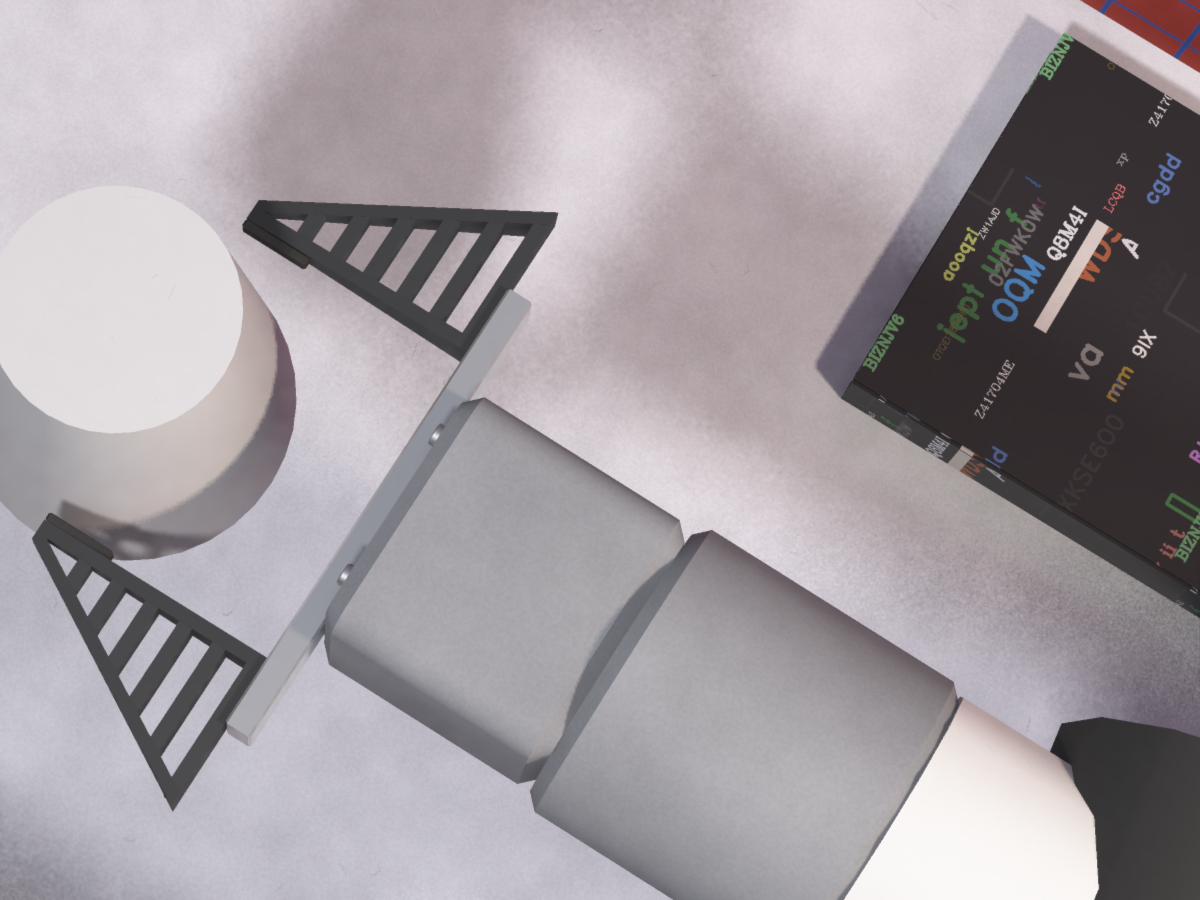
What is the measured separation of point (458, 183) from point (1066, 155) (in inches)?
6.77

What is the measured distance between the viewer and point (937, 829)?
34.13 inches

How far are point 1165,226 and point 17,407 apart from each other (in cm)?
46.5

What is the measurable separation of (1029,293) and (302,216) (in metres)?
0.368

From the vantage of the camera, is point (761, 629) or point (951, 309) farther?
point (951, 309)

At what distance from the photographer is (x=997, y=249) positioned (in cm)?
123.6

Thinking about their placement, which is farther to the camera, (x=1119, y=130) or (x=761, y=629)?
(x=1119, y=130)

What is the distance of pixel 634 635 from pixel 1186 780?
0.113 meters

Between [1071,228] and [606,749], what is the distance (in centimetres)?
41.1

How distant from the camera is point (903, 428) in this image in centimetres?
123.4

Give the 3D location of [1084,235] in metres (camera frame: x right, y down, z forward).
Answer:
(0.136, -0.060, 1.240)

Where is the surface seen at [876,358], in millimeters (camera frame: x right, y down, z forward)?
(77, -25, 1225)

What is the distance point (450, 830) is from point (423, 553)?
33.4 cm

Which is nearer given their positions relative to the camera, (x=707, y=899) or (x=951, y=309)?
(x=707, y=899)

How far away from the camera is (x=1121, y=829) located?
2.856 feet

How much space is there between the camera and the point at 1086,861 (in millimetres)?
870

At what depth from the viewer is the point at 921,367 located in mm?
1226

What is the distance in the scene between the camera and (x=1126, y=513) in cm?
122.3

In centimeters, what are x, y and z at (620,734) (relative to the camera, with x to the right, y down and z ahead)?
(0.4, 5.6, 86.9)

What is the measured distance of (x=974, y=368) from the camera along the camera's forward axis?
1227 mm

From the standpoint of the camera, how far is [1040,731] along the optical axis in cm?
122.6
